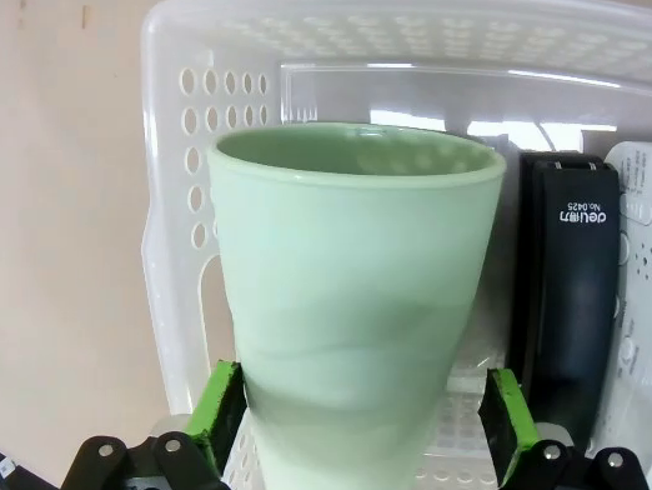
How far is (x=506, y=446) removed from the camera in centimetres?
10.4

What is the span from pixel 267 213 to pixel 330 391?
0.177 ft

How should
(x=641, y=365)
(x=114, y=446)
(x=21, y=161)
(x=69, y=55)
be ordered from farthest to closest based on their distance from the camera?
(x=21, y=161) → (x=69, y=55) → (x=641, y=365) → (x=114, y=446)

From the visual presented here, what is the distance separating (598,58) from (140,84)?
19.9 centimetres

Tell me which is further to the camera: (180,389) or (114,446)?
(180,389)

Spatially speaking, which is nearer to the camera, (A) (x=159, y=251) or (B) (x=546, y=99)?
(A) (x=159, y=251)

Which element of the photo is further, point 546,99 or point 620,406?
point 546,99

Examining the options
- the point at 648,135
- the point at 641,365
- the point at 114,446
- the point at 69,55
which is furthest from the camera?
the point at 69,55

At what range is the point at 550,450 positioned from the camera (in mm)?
90

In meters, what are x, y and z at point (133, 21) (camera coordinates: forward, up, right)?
(0.191, 0.110, -0.096)

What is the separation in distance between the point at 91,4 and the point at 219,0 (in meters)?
0.145

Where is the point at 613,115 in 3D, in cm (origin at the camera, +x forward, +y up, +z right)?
(14.8, 5.1, 11.4)

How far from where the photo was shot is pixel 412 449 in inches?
5.67

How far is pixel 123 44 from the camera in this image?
19.6 cm

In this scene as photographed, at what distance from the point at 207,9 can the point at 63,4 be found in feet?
0.543

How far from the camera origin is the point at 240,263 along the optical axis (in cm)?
11.5

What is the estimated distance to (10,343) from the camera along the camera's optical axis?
11.89 inches

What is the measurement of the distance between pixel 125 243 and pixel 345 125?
15.8 cm

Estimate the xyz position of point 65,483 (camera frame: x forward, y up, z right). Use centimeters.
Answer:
(8.1, -5.4, -5.9)

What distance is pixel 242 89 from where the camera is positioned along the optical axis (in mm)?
160

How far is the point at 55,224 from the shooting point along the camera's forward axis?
0.801ft

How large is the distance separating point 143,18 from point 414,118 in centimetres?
14.0

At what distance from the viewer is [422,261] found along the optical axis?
103 millimetres
